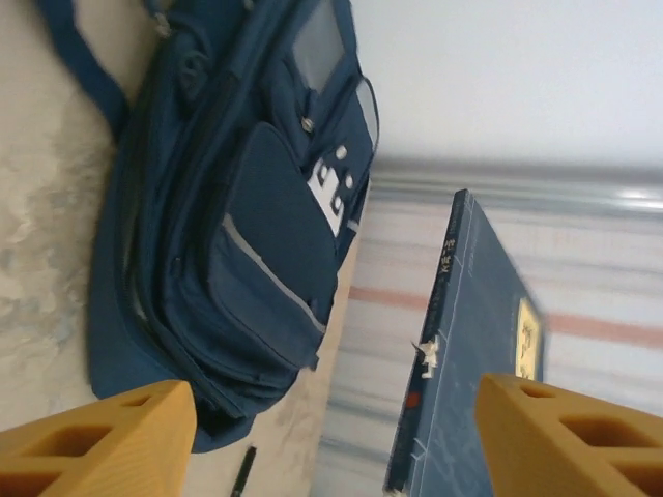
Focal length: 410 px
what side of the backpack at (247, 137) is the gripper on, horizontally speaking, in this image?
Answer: right
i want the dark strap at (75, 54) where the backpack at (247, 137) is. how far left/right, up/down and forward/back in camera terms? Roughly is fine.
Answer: right 80 millimeters, then down 27 millimeters, then forward 69 millimeters
